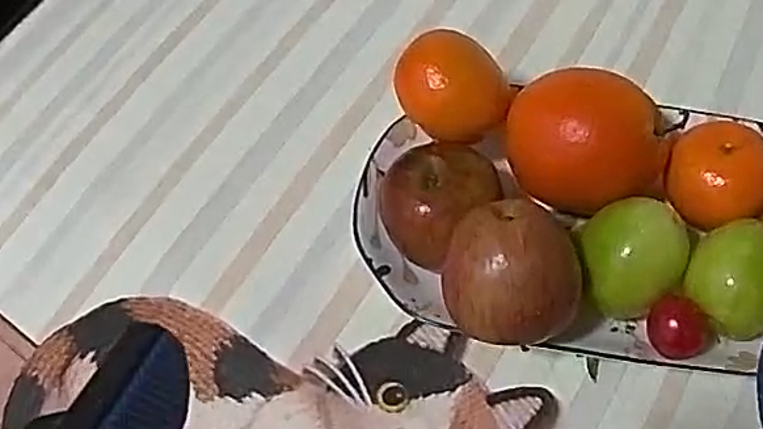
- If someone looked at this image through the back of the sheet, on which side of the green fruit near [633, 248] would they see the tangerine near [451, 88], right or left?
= right
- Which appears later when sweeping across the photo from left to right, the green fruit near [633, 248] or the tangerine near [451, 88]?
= the green fruit
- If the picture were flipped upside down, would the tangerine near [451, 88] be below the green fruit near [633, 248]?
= yes
